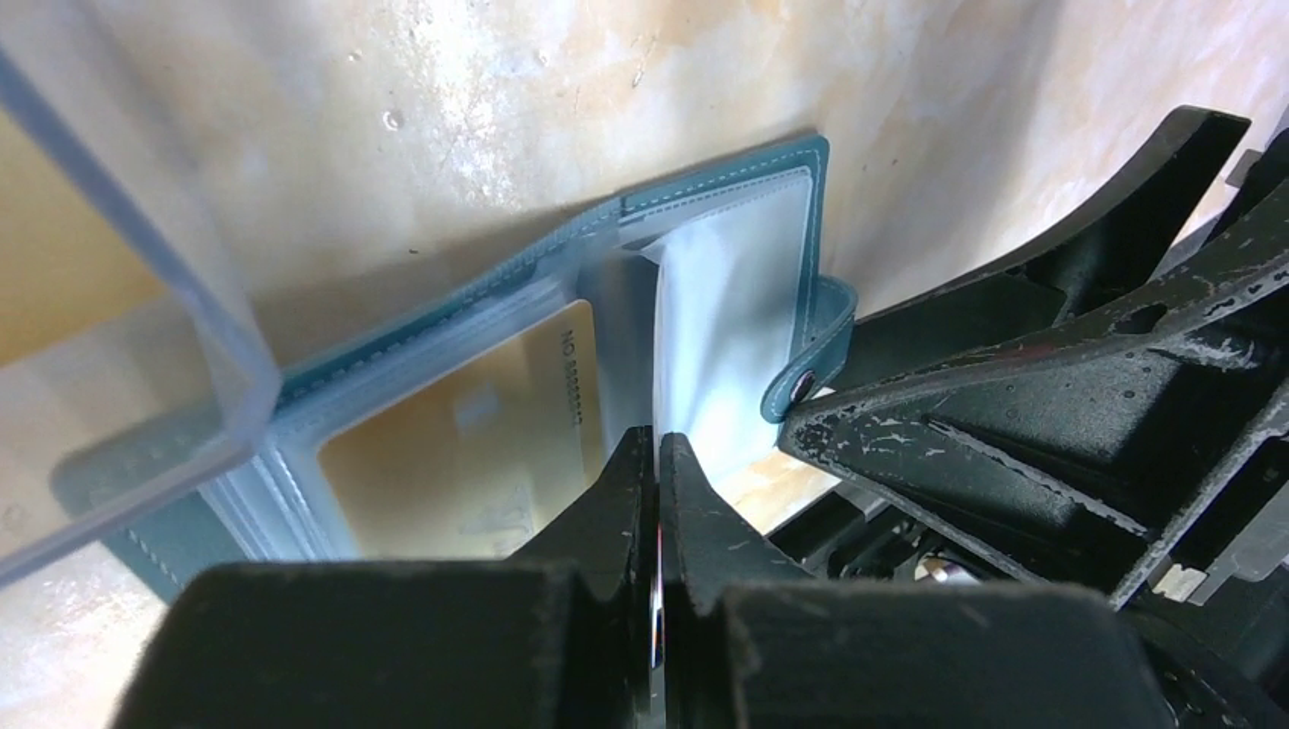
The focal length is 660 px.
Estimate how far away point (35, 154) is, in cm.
8.1
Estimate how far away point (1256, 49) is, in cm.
29.5
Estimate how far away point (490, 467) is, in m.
0.15
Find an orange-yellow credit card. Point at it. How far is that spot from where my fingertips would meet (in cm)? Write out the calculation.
Where the fingertips would meet: pixel (655, 450), depth ≈ 14.9 cm
Orange-yellow credit card: pixel (462, 467), depth ≈ 14.3 cm
Ahead = object depth - fingertip depth = 14.3 - 14.9 = -0.6 cm
Right of the fingertips ≈ -4.2 cm
Down from the fingertips ≈ 0.3 cm
Distance = sqrt(ahead^2 + right^2 + down^2) = sqrt((-0.6)^2 + (-4.2)^2 + 0.3^2) = 4.3 cm
